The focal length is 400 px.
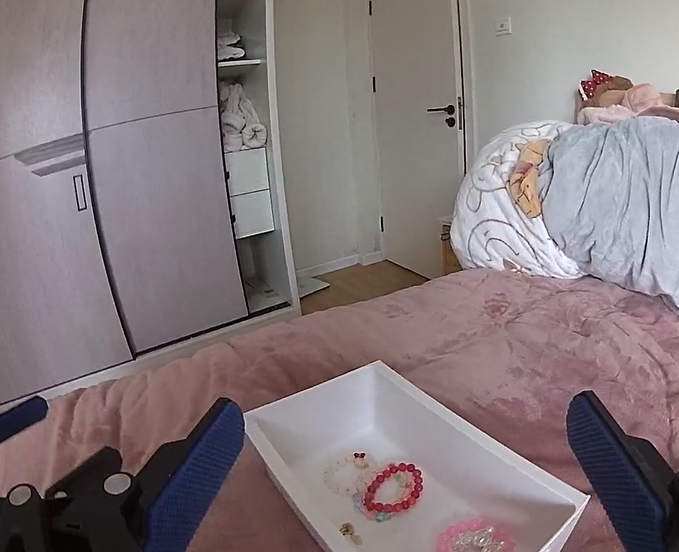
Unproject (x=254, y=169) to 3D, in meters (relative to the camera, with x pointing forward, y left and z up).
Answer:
(1.780, 0.403, 0.482)

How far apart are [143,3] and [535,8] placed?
1654mm

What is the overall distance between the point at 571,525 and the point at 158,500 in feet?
1.05

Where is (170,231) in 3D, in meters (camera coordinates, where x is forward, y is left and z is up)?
(1.607, 0.729, 0.186)

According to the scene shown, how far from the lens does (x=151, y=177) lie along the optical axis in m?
1.51

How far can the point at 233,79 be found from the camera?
1.87 metres

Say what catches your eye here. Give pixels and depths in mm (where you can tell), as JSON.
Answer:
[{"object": "wardrobe", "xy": [80, 161], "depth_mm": 1312}, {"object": "pale bead bracelet", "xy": [340, 472]}, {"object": "red bead bracelet", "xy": [394, 488]}]

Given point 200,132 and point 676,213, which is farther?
point 200,132

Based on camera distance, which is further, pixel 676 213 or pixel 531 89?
pixel 531 89

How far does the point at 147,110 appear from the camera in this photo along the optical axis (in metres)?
1.42

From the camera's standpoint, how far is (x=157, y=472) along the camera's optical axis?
0.08m

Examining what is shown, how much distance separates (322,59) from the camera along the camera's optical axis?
2.27 metres

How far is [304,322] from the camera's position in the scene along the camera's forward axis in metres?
0.70

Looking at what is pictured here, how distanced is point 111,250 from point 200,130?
619 millimetres

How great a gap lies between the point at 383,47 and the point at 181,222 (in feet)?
5.25

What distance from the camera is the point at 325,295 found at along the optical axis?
7.649ft

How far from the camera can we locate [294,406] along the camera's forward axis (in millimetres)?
419

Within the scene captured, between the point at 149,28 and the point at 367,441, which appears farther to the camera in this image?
the point at 149,28
